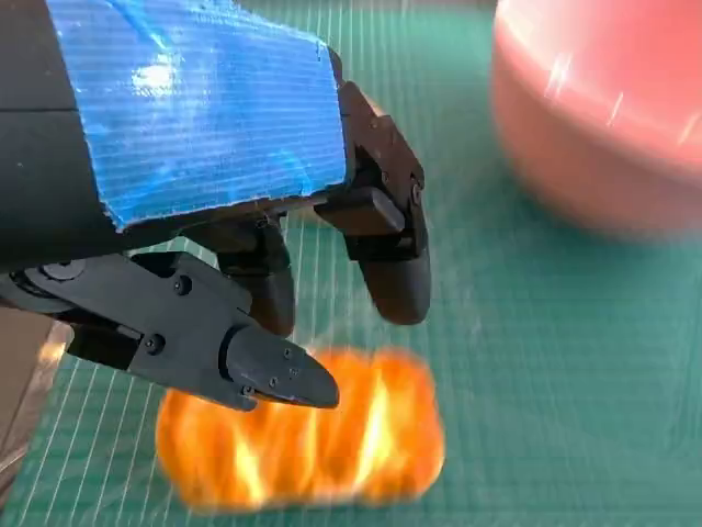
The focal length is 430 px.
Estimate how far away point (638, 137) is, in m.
0.170
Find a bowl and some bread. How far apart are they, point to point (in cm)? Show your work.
Bowl: pixel (603, 120), depth ≈ 17.5 cm
Bread: pixel (302, 446), depth ≈ 15.8 cm
Gap across the image ≈ 17.5 cm
Depth gap = 17.5 - 15.8 = 1.7 cm
Total distance = sqrt(gap across the image^2 + depth gap^2) = sqrt(17.5^2 + 1.7^2) = 17.6 cm
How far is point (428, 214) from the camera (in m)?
0.269
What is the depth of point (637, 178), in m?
0.186
